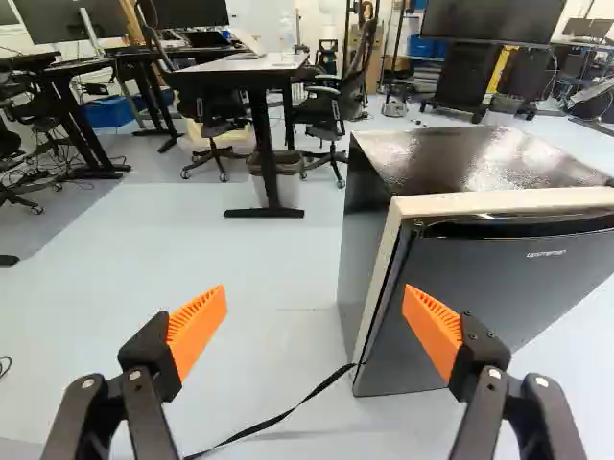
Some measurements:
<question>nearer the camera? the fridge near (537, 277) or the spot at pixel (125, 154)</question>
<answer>The fridge near (537, 277).</answer>
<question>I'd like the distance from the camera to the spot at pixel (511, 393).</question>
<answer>99 mm.</answer>
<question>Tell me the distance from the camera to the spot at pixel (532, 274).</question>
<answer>393 mm.</answer>
